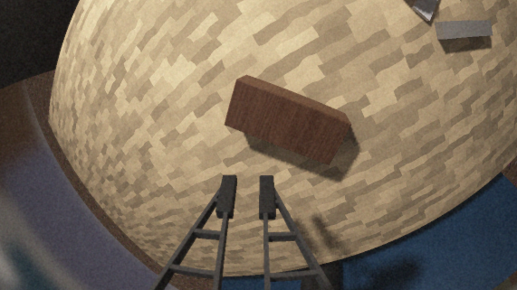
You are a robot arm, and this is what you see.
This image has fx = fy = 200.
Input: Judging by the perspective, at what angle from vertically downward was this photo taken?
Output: 31 deg.
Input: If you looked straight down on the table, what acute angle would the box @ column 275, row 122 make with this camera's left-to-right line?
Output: 18 deg.
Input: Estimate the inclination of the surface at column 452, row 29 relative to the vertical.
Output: 90 deg.
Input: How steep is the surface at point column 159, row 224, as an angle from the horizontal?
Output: 0 deg.
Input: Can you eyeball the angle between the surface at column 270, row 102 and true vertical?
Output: 90 deg.
